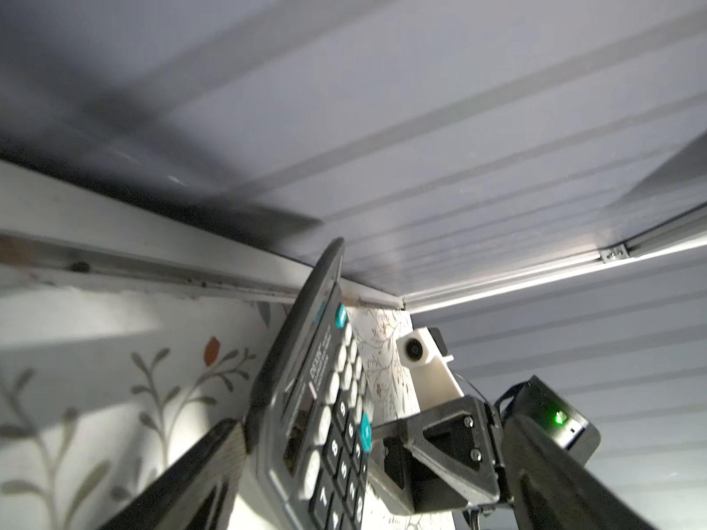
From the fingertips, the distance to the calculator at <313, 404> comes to 4.0 cm.
